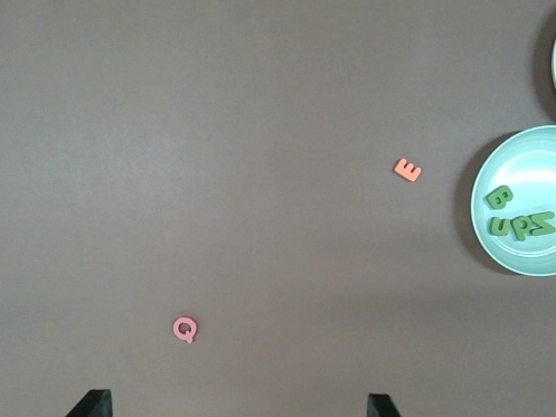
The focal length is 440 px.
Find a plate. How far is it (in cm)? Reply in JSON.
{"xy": [548, 181], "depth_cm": 58.6}
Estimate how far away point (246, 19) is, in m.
0.567
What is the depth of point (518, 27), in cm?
56.6
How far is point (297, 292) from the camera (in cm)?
61.4
